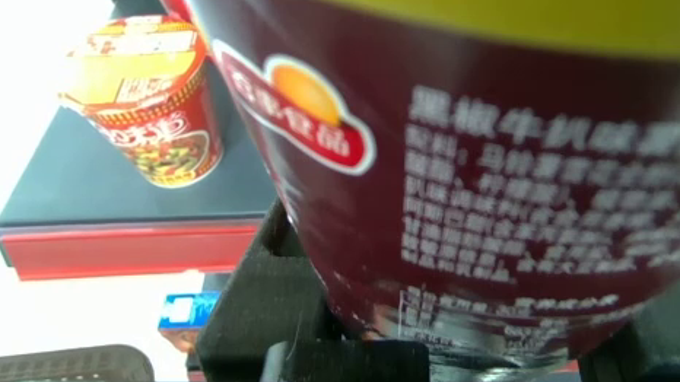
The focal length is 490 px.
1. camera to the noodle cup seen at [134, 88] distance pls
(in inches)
Around 11.4 in.
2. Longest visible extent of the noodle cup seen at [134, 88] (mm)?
Somewhere around 114 mm.
